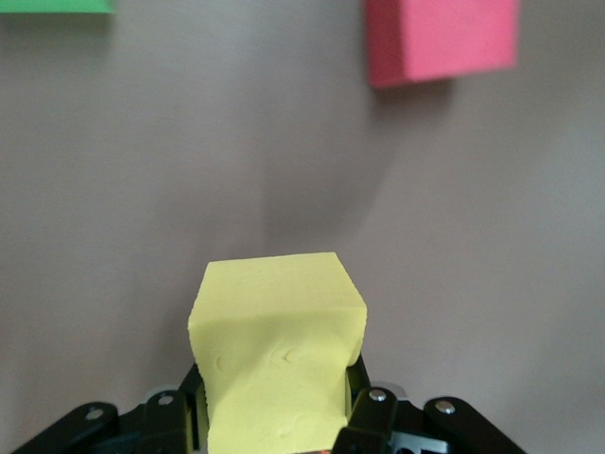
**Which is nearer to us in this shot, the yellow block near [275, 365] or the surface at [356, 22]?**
Pretty sure it's the yellow block near [275, 365].

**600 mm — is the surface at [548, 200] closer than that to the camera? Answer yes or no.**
yes

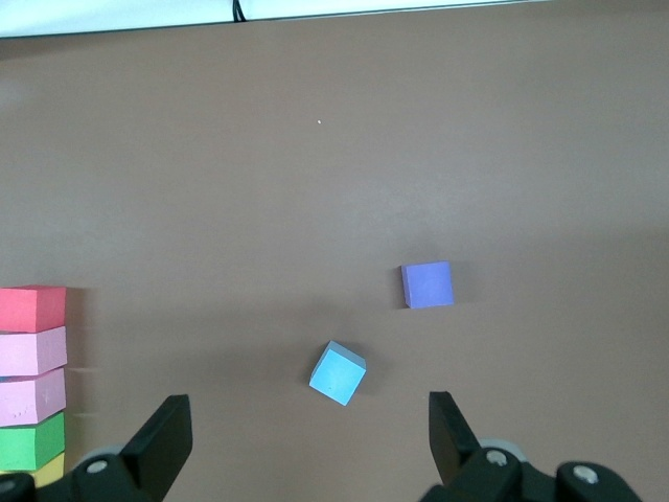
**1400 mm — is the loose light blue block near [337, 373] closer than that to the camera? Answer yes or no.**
yes

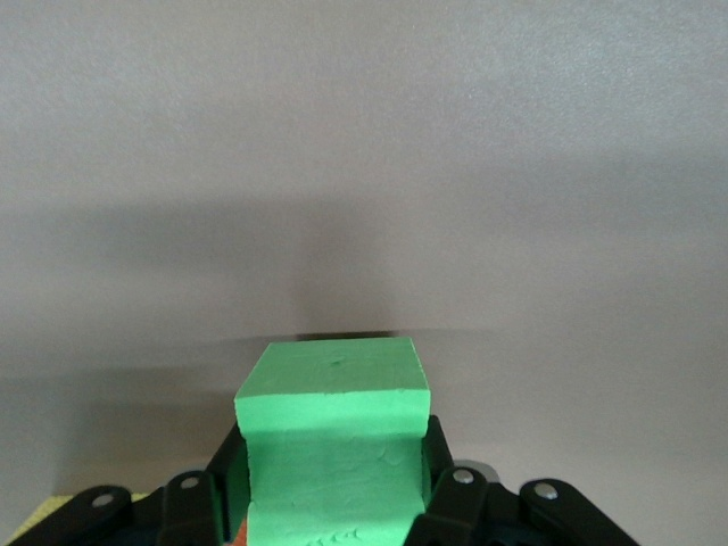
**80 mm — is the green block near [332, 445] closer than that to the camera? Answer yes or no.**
no

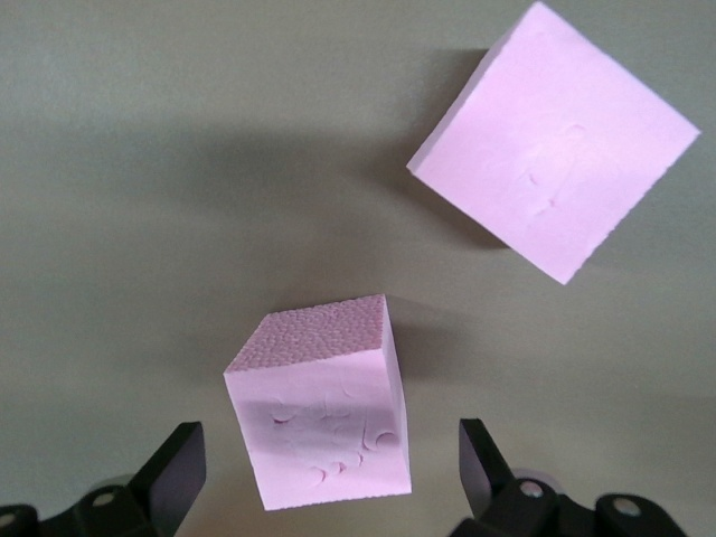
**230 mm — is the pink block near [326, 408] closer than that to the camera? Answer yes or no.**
yes

